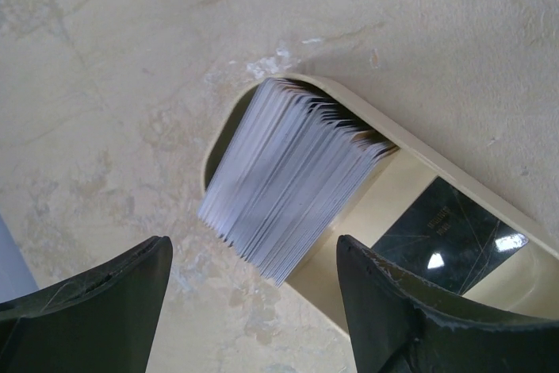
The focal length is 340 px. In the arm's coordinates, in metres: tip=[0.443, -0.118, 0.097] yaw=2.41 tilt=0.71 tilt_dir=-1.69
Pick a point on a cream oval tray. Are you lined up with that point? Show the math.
Cream oval tray: at (535, 286)
Where the gripper would land if lowered straight down: (271, 228)
Offset right in the image ≈ 0.124 m
Offset up in the image ≈ -0.033 m
Image right, in the arm's axes = (cos(yaw), sin(yaw)) = (cos(2.41), sin(2.41)) = (-0.744, 0.668)
Image up, in the arm's axes = (-sin(yaw), cos(yaw)) = (-0.668, -0.744)
Move = offset right * image right + offset up * image up = 0.124 * (-0.744, 0.668) + (-0.033) * (-0.668, -0.744) = (-0.070, 0.107) m
Target = tip + move = (0.443, -0.118) + (-0.070, 0.107) = (0.373, -0.011) m
Distance to move = sqrt((-0.070)^2 + 0.107^2) = 0.128 m
Lined up (within 0.02 m)? 0.128 >= 0.02, so no
